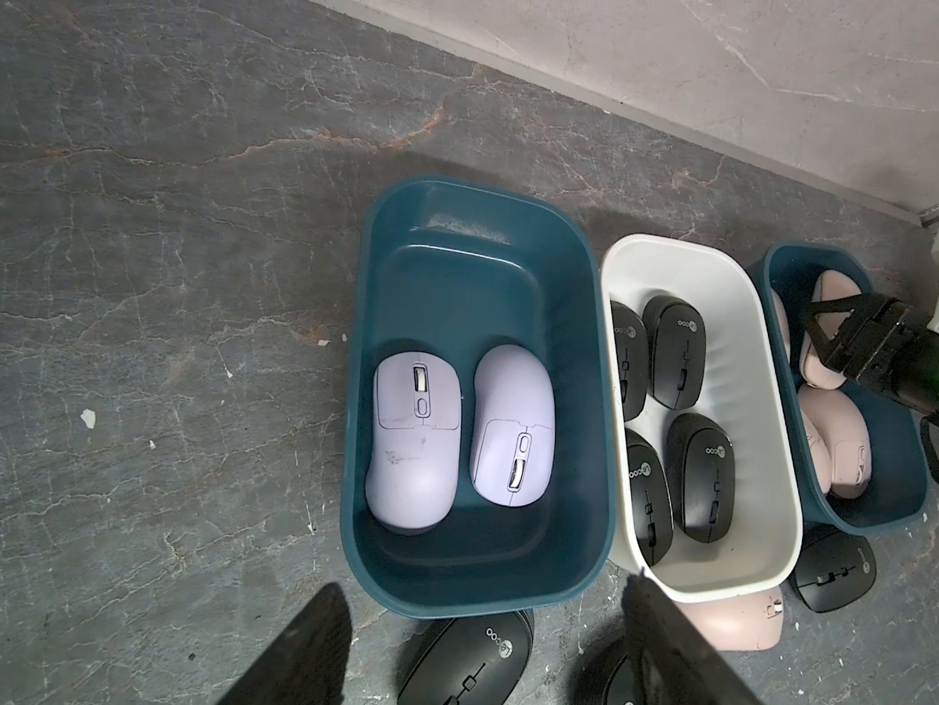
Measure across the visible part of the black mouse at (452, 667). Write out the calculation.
Real size ≈ 5.9 cm
Endpoints: (421, 652), (508, 696)
Apparent size = √((508 - 421)² + (696 - 652)²) = 97 px
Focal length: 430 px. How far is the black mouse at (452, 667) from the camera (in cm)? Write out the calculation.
Distance = focal length · real size / apparent size = 430 · 5.9 / 97 = 26.2 cm
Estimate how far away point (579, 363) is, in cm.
31.0
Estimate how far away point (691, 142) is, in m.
0.49
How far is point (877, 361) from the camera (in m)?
0.34
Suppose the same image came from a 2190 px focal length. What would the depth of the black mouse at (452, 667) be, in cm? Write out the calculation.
Distance = focal length · real size / apparent size = 2190 · 5.9 / 97 = 133.2 cm
